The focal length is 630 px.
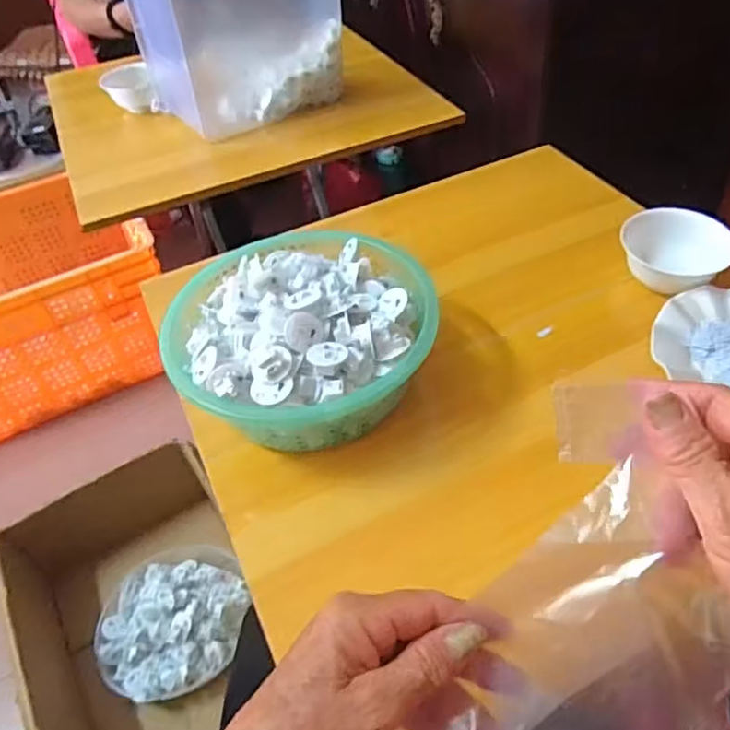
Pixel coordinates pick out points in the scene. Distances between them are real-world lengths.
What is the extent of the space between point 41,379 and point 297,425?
933mm

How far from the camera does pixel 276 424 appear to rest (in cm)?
51.9

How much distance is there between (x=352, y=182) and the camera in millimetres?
1475

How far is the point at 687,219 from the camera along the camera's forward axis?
25.23 inches

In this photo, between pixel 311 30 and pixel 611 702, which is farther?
pixel 311 30

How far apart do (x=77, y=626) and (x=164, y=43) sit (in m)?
0.89

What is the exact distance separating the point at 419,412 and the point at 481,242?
0.911ft

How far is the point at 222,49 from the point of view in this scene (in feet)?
3.32

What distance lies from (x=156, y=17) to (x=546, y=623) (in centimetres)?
95.1

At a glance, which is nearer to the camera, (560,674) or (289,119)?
(560,674)

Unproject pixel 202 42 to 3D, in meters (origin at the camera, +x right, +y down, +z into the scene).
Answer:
(-0.251, -0.501, 0.992)

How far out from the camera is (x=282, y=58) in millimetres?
1036

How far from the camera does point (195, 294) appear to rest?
0.60 metres

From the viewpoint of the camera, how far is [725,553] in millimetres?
237

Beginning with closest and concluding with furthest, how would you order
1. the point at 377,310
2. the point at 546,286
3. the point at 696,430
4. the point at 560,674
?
1. the point at 696,430
2. the point at 560,674
3. the point at 377,310
4. the point at 546,286

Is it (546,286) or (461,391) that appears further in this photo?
(546,286)

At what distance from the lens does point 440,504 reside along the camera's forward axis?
52.5 centimetres

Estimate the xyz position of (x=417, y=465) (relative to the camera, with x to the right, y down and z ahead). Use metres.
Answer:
(0.047, 0.090, 0.555)

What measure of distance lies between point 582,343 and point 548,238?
17.8 cm

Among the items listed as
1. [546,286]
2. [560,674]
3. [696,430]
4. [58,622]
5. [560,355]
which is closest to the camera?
[696,430]

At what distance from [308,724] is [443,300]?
480mm

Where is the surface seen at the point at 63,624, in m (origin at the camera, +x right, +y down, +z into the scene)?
(-0.457, 0.395, 0.984)

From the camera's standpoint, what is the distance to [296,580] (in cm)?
48.2
